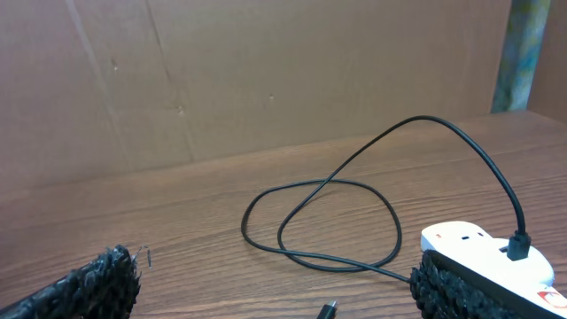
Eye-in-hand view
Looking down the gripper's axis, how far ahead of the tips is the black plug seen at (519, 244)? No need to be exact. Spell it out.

five centimetres

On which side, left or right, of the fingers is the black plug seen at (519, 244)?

right

